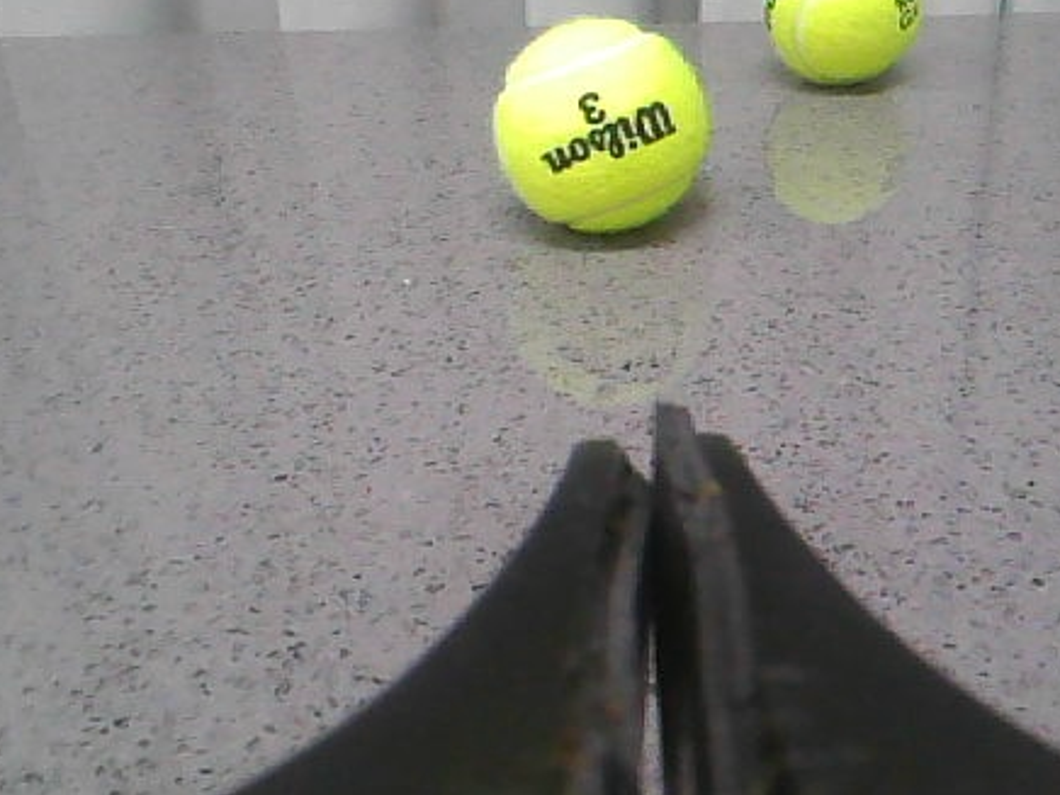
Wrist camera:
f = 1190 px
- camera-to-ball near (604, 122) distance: 368 mm
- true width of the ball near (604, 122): 68 mm
